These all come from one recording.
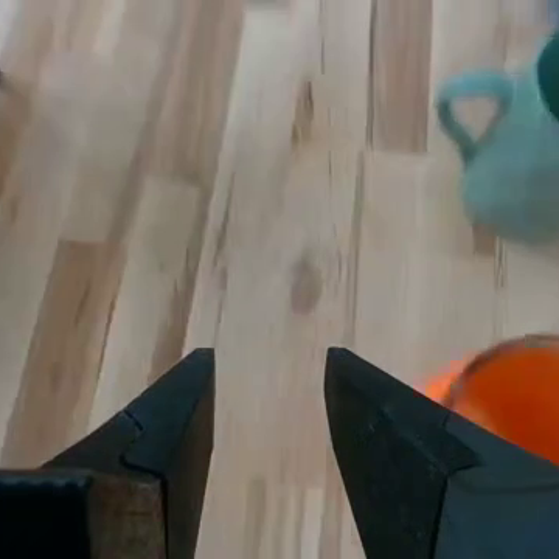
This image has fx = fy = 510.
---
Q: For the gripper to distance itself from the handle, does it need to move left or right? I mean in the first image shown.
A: Left
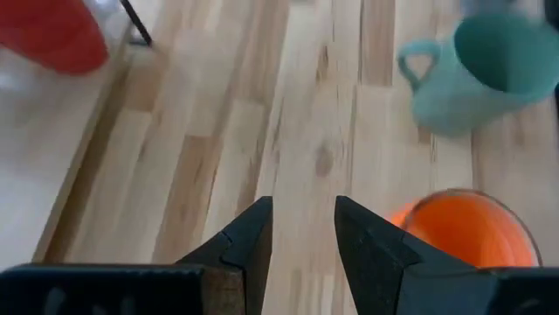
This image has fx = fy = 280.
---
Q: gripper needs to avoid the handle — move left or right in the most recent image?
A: Left
